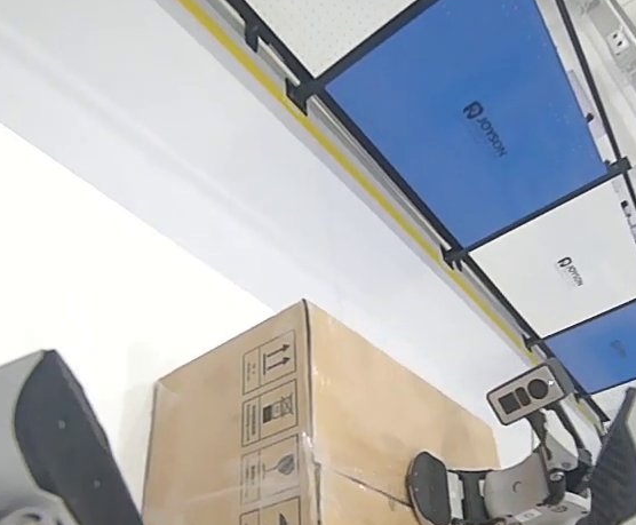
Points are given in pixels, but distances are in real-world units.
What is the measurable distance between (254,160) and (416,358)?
3.660ft

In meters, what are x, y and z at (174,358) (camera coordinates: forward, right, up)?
(0.482, -0.127, -0.084)

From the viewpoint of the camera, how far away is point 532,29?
2.479m

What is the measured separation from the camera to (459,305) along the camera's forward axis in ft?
10.889

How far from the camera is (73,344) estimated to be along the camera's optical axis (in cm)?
41.0

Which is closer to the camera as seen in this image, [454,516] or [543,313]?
[454,516]

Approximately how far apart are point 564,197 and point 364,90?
138.9 cm

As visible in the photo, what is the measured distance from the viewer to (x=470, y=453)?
0.482 meters

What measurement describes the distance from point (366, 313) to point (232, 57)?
3.730 ft

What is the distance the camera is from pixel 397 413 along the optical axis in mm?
400

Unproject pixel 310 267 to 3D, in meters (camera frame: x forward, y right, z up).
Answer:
(2.072, -0.024, -0.019)

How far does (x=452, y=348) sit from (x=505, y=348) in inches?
39.77

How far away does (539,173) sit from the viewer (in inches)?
120.72

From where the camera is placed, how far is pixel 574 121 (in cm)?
283.2

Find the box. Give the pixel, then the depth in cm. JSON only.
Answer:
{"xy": [292, 514], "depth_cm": 28.6}

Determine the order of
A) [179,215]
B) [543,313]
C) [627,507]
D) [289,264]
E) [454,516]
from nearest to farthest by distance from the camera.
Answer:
1. [627,507]
2. [454,516]
3. [179,215]
4. [289,264]
5. [543,313]

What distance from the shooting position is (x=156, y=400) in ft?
1.442

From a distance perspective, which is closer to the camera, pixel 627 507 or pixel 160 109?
pixel 627 507
